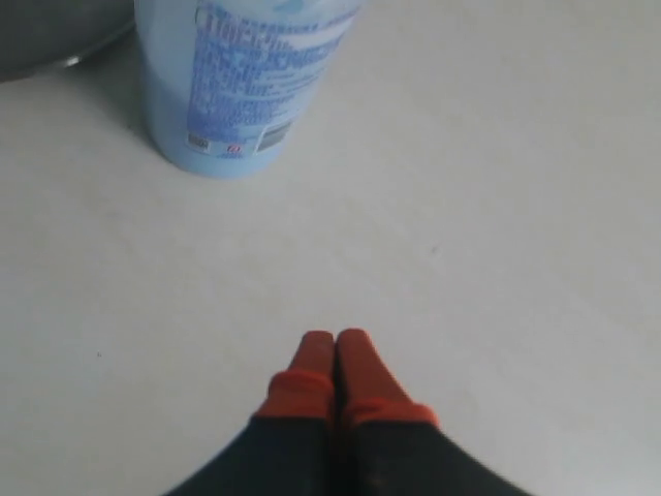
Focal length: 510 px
- depth at the surface at x=520, y=456: 0.317 m
- direct distance the surface at x=453, y=381–the surface at x=326, y=100: 0.195 m
- measured depth of the surface at x=402, y=350: 0.310 m
- nearest pick (the surface at x=259, y=451, the surface at x=453, y=381): The surface at x=259, y=451
